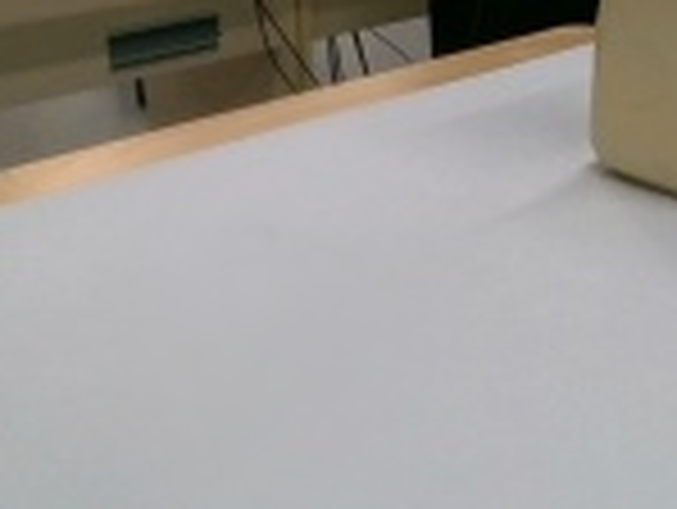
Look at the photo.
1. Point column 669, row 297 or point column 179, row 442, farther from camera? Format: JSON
{"value": "point column 669, row 297"}
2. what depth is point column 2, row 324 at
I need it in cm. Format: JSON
{"value_cm": 33.9}
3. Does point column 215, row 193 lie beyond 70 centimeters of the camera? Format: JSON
{"value": false}
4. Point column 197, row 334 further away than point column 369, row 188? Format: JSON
{"value": false}
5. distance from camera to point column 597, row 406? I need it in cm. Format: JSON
{"value_cm": 29.8}
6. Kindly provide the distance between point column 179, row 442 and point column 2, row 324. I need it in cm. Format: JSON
{"value_cm": 9.6}
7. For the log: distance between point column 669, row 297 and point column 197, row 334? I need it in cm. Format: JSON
{"value_cm": 16.4}
